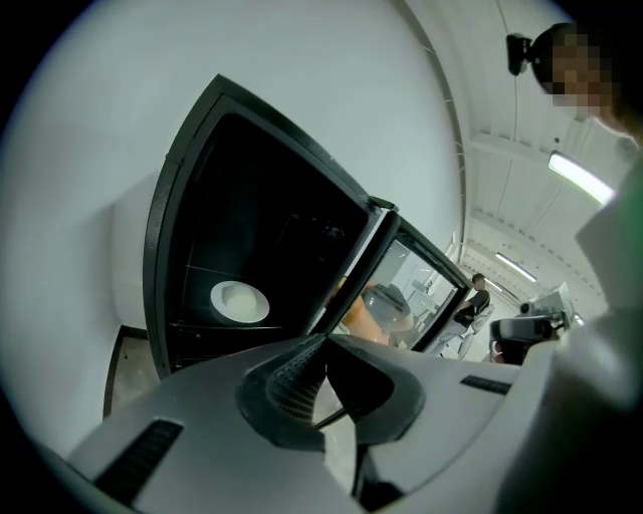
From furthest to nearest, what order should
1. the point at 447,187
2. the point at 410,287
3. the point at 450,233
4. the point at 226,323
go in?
the point at 450,233 → the point at 447,187 → the point at 410,287 → the point at 226,323

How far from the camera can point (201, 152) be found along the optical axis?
4.58 inches

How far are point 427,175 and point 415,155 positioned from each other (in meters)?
0.334

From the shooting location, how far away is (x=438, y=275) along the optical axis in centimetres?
36.5

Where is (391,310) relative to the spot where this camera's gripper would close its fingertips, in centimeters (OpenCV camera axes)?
(18.5, 9.5, 28.6)

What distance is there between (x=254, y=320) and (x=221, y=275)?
27.9 centimetres

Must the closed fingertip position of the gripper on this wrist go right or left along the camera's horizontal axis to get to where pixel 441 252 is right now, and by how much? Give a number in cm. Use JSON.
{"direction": "right", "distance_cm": 28.6}

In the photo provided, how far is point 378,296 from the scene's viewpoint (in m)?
0.375

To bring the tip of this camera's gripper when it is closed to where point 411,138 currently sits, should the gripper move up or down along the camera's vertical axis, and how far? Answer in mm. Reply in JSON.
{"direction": "up", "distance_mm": 995}

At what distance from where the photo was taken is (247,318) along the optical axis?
0.994 ft

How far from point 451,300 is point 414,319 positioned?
5.30 inches

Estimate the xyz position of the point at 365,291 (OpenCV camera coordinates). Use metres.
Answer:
(0.105, 0.083, 0.367)

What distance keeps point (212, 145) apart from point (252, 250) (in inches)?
16.39

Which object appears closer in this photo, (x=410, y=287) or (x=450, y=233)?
(x=410, y=287)

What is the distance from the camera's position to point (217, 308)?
0.899 feet

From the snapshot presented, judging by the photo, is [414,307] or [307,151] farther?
[414,307]

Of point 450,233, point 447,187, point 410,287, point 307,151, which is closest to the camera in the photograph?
point 307,151

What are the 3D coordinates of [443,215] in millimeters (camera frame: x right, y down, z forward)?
(1729, -623, 1803)

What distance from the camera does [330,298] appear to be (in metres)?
0.360

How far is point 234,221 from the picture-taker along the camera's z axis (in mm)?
429

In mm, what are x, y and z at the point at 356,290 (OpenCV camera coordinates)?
(70, 69, 315)

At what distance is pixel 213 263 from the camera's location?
446 millimetres

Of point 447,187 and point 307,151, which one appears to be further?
point 447,187

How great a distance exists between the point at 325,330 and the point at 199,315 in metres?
0.276

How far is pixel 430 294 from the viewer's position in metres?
0.387

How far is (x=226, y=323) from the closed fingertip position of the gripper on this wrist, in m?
0.279

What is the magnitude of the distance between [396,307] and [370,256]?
0.203 metres
